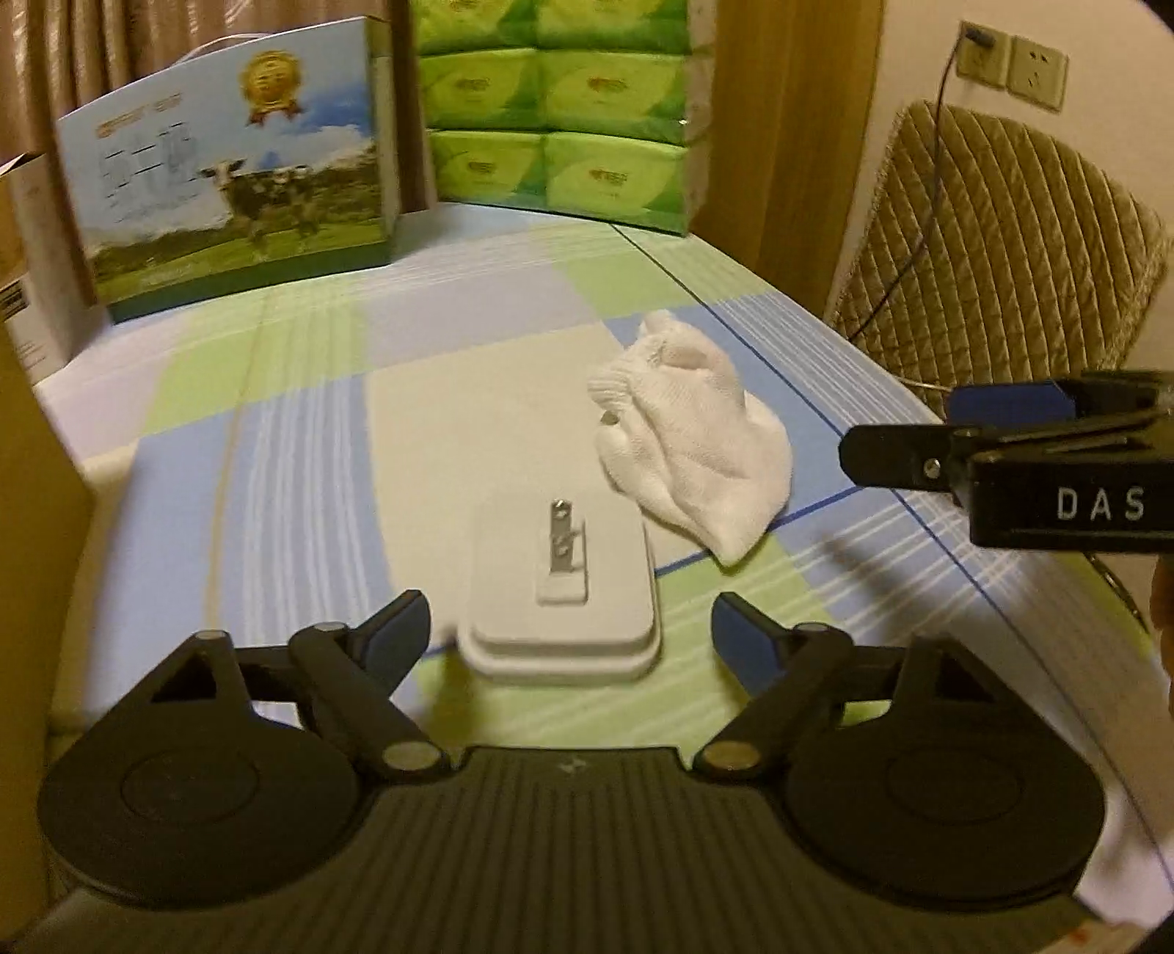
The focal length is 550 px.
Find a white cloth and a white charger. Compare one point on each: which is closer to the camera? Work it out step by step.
White cloth: at (695, 448), depth ≈ 19.8 cm
White charger: at (560, 604), depth ≈ 15.7 cm
Depths: 15.7 < 19.8
Answer: white charger
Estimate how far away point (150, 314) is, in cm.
35.4
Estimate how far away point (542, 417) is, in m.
0.26
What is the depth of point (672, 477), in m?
0.20
